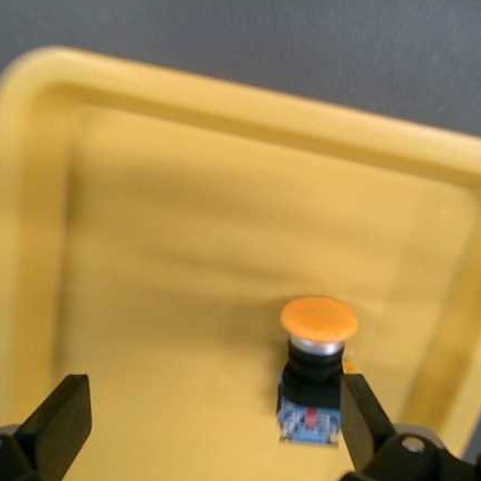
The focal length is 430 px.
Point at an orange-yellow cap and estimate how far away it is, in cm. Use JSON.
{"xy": [314, 319], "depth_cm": 22.2}
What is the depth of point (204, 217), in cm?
23.5
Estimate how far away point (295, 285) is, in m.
0.241
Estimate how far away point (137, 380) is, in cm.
27.1
